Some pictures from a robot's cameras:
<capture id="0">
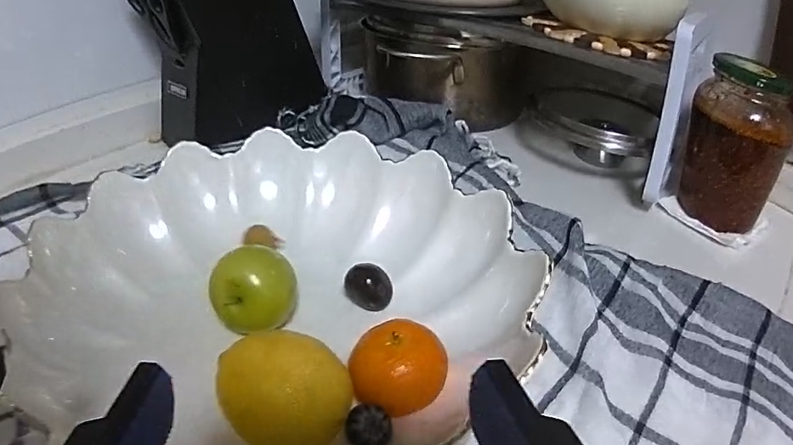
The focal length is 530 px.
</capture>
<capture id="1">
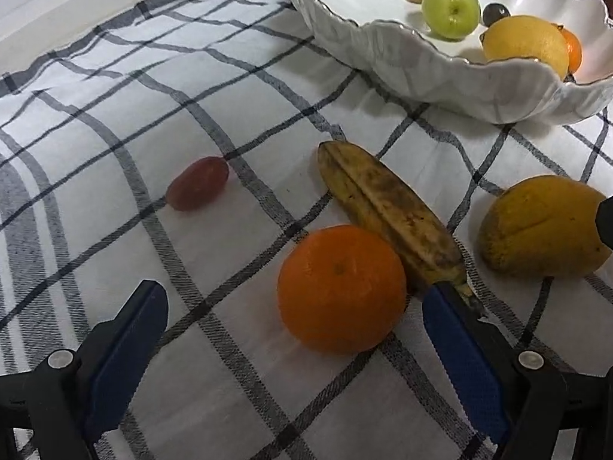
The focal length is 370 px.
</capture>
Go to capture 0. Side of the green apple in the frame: left.
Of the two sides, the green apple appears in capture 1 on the right.
